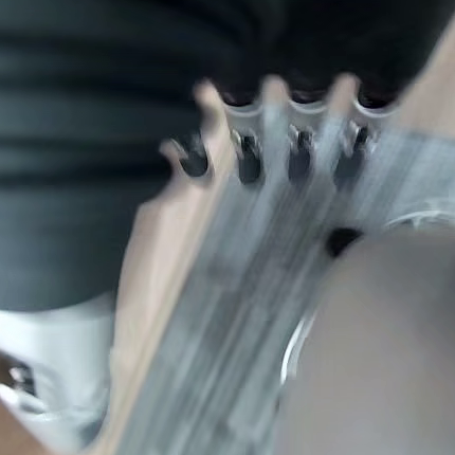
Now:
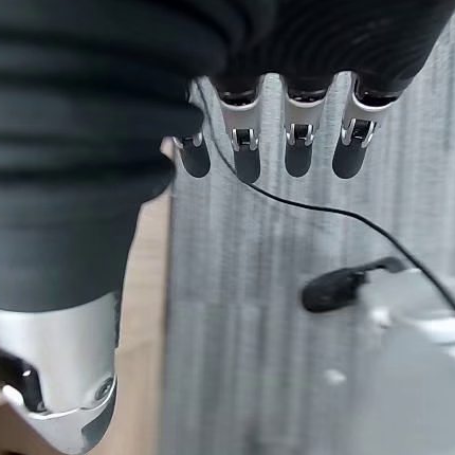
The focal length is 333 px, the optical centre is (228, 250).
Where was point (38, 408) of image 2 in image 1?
on the gripper
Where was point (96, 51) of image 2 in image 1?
on the gripper
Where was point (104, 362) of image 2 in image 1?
on the gripper
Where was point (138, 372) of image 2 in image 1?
[145, 321]
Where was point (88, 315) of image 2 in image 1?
on the gripper
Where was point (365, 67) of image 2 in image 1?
on the gripper
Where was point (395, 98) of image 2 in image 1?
on the gripper
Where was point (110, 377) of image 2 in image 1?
on the gripper
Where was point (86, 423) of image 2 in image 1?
on the gripper
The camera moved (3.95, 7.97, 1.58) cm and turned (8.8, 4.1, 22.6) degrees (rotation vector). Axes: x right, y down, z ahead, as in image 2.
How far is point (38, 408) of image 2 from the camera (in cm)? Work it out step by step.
In image 1: it moves with the camera, so can't triangulate
Depth: about 7.4 cm
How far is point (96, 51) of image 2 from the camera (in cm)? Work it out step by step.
In image 1: it moves with the camera, so can't triangulate
Depth: about 4.5 cm
